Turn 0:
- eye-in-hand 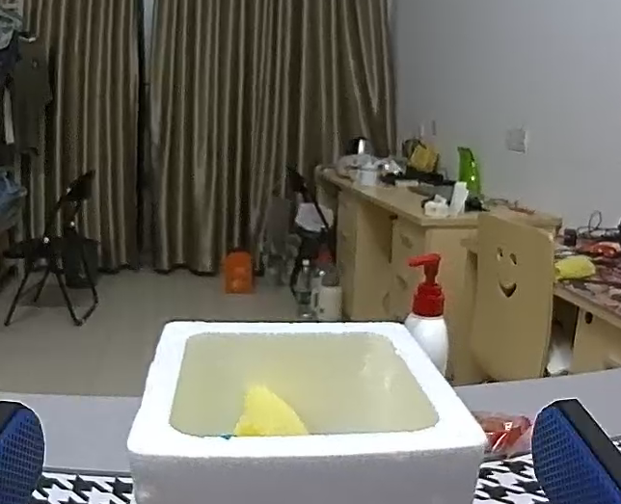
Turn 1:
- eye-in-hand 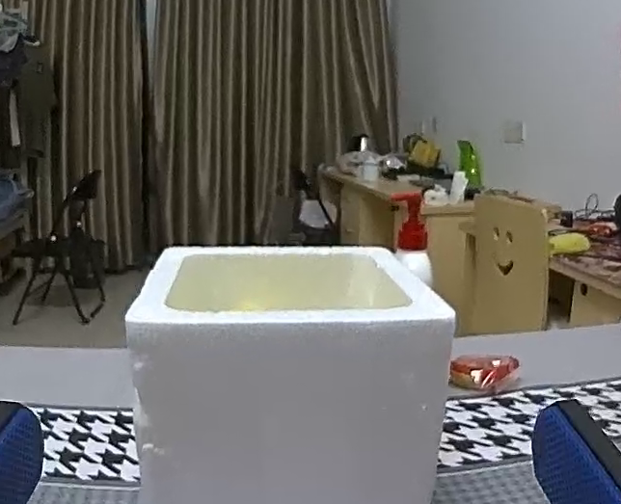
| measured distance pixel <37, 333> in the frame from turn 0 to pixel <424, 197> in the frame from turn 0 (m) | 1.97 |
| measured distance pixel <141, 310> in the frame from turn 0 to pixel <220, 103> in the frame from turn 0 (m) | 1.49 |
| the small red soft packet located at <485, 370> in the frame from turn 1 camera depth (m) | 0.58 |
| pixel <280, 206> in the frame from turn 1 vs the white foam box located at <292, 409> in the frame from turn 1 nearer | white foam box located at <292, 409> in the frame from turn 1 |
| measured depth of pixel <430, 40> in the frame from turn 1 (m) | 3.34 |
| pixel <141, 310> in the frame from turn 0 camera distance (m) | 3.17 |
